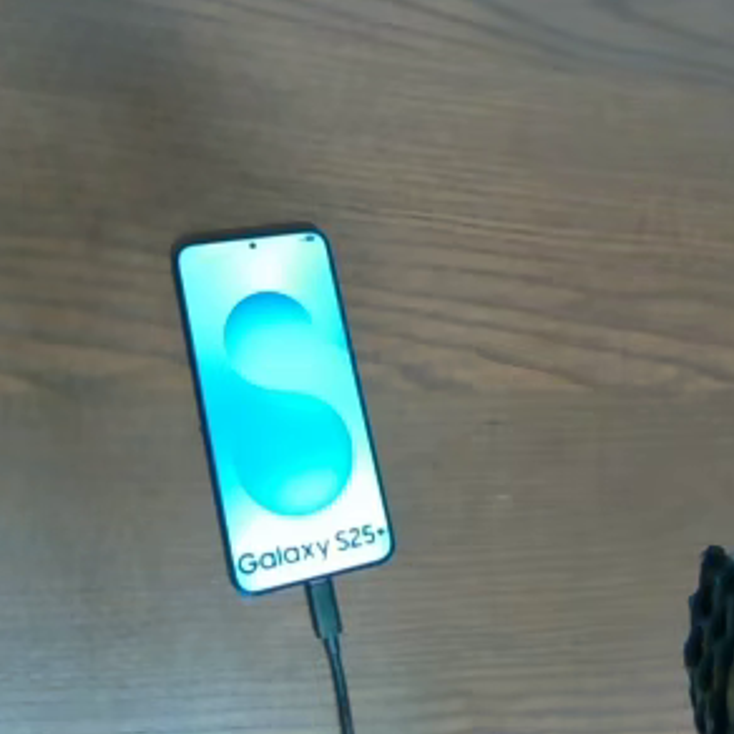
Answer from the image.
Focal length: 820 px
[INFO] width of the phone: 0.074 m
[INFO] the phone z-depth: 0.357 m
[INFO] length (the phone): 0.159 m
